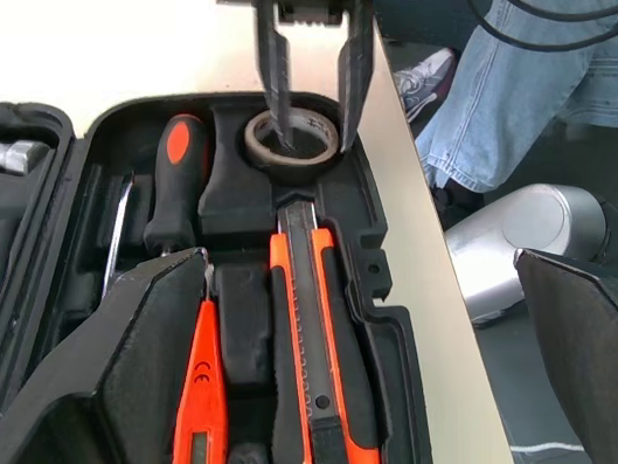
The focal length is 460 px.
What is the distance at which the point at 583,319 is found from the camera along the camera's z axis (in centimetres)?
7.7

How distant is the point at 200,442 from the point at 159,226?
0.09m

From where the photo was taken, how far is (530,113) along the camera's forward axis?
827 millimetres

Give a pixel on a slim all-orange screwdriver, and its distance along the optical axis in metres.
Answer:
(194,409), 0.164 metres

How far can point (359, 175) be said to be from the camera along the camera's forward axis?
0.756ft

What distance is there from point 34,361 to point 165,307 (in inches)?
4.82

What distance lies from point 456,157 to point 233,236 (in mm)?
795

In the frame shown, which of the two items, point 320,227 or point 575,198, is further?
point 575,198

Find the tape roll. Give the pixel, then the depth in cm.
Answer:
[292,142], 24.9 cm

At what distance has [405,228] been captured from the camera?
0.24 meters

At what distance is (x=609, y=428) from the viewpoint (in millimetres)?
69

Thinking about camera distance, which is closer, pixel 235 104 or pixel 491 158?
pixel 235 104

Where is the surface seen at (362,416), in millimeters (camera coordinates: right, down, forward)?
(19, 67, 165)

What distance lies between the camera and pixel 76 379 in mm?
61

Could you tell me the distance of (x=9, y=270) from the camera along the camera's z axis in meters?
0.19

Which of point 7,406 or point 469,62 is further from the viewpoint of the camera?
point 469,62

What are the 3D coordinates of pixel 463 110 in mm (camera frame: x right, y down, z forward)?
(297, -234, 887)

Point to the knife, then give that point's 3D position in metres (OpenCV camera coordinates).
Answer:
[311, 344], at (0.001, 0.043, 0.178)

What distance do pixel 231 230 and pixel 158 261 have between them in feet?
0.43

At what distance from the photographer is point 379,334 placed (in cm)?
17.7
